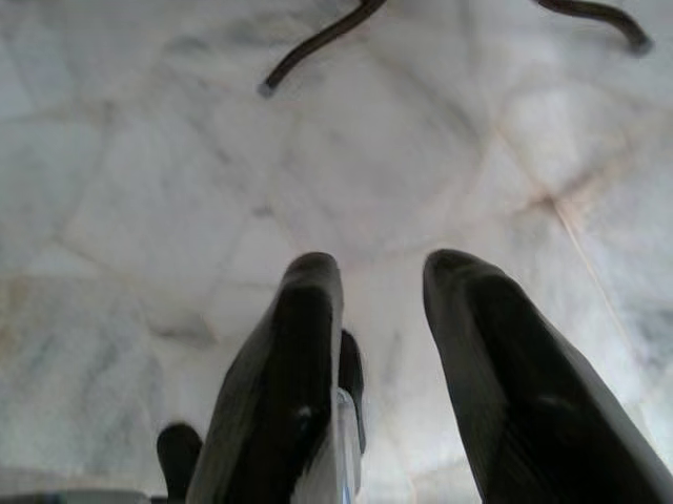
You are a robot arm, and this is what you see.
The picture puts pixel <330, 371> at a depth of 6.5 centimetres.
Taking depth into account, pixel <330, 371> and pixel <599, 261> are 71.1 centimetres apart.
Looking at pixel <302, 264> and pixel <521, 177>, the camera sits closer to pixel <302, 264>.
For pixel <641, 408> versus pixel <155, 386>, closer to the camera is pixel <641, 408>.
